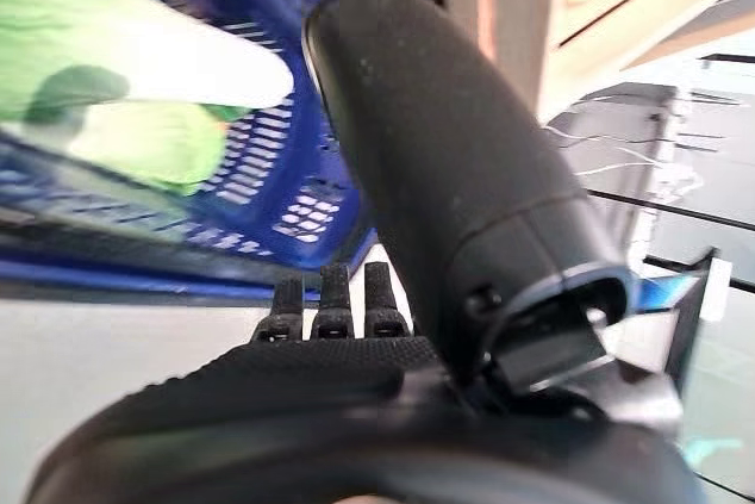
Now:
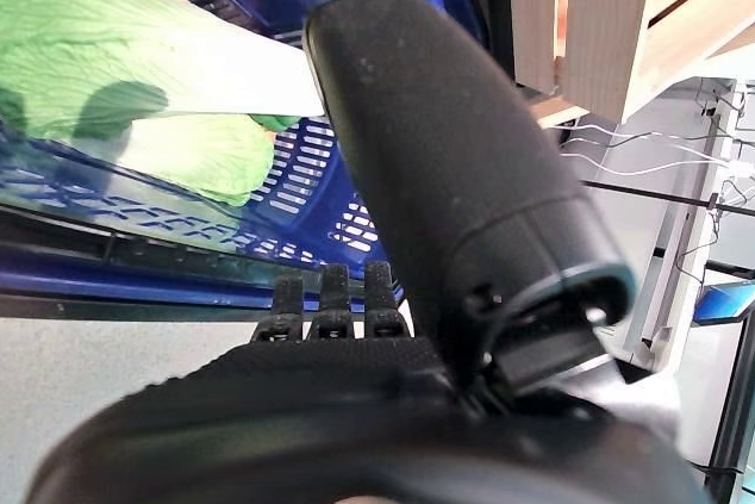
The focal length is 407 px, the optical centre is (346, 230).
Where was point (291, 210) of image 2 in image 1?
[240, 200]
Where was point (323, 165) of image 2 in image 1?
[273, 155]
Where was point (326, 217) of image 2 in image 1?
[275, 208]
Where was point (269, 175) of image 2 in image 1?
[220, 166]
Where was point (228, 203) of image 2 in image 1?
[175, 192]
